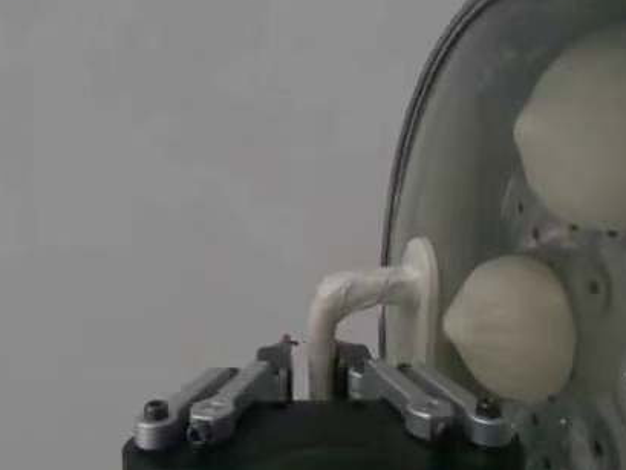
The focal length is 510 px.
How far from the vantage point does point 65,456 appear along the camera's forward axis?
1.499 feet

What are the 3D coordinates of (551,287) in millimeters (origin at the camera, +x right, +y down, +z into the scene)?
(117, 26, 256)

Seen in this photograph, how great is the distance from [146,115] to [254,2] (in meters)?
0.147

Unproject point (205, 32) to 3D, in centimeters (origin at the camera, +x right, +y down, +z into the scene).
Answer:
(-10.1, -18.9, 46.4)

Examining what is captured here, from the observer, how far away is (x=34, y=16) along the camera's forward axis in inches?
17.41

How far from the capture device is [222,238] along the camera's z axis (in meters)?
0.475

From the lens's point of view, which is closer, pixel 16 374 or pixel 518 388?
pixel 518 388

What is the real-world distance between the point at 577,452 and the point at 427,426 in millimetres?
153

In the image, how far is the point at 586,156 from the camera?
0.187 meters

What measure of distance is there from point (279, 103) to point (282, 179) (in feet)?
0.236

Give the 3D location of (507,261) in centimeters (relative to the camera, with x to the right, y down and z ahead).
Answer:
(10.2, 1.4, 27.4)

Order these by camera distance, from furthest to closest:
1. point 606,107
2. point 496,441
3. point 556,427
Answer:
1. point 556,427
2. point 606,107
3. point 496,441

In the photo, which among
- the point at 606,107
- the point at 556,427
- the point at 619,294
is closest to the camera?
the point at 606,107

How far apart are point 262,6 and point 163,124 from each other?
145mm

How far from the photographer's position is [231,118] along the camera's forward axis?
1.545ft

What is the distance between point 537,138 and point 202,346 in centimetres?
36.6

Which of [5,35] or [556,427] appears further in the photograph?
[5,35]

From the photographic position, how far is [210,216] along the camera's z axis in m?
0.472

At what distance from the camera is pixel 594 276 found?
243 mm

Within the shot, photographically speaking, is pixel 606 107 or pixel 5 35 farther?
pixel 5 35

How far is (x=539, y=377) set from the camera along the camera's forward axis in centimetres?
25.4

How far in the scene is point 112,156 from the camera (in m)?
0.457

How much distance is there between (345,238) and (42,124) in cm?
30.1
